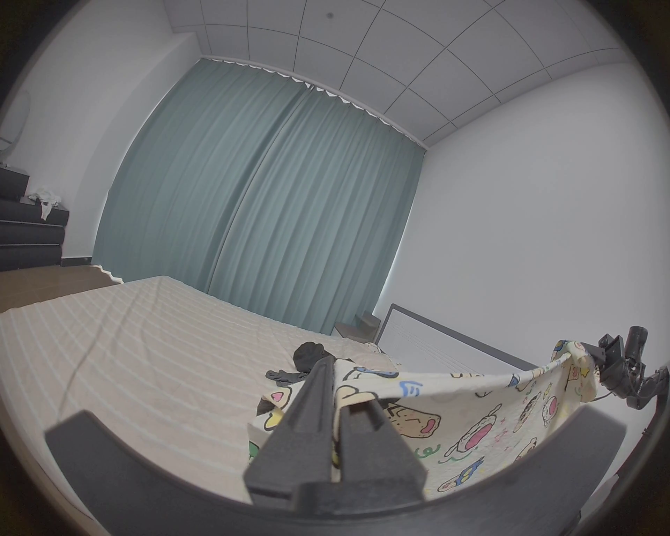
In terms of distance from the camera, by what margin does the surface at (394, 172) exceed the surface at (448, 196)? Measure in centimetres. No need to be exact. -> Around 48 cm.
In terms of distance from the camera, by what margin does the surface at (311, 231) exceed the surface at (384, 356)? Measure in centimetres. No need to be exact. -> Around 55 cm.
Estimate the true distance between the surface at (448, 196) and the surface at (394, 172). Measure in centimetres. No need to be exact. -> Around 75 cm.
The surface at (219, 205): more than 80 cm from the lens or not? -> Yes.
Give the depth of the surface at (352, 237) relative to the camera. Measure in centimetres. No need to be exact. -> Around 184 cm.
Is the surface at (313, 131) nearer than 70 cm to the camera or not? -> No.
